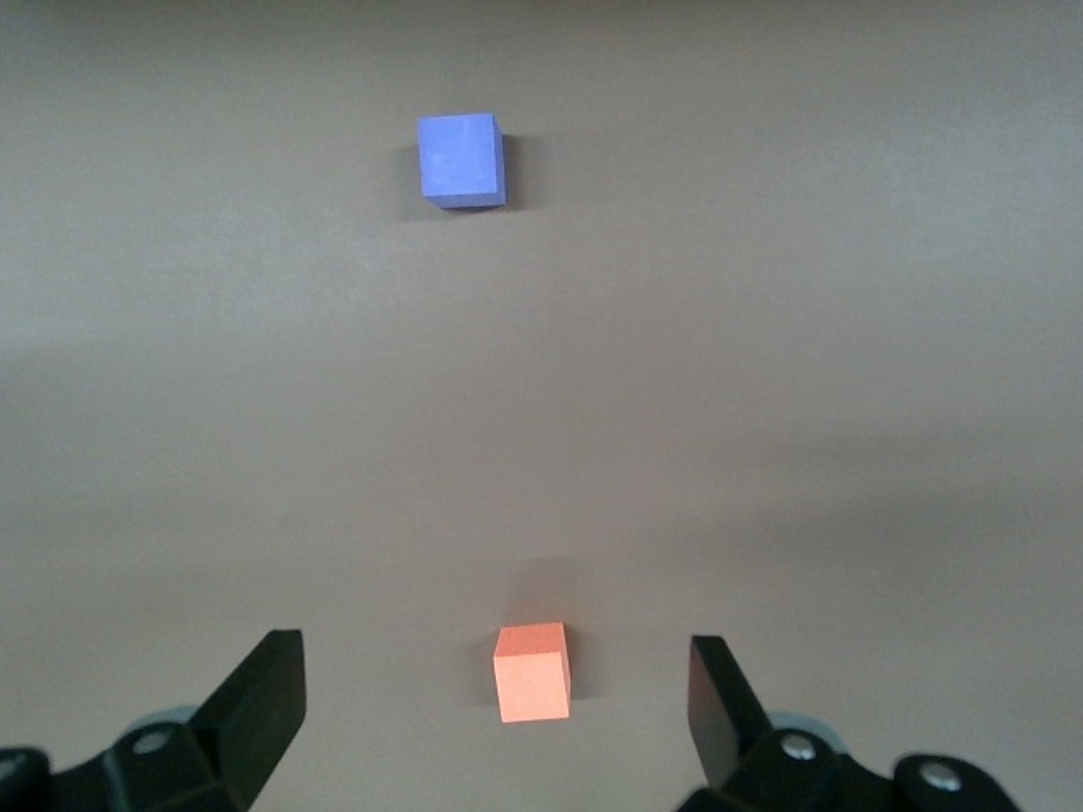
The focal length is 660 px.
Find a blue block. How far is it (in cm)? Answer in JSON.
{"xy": [461, 148], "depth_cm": 50.9}
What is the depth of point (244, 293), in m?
0.593
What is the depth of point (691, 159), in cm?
55.7
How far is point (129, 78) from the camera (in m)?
0.569
